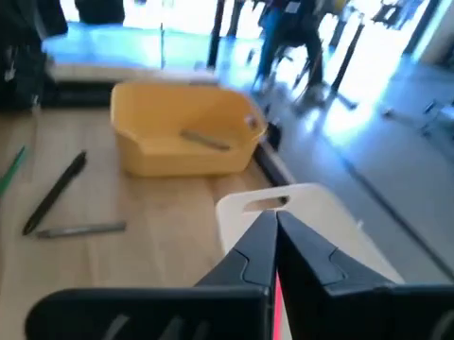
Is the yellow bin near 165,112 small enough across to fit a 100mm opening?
No
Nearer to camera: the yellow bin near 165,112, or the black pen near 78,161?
black pen
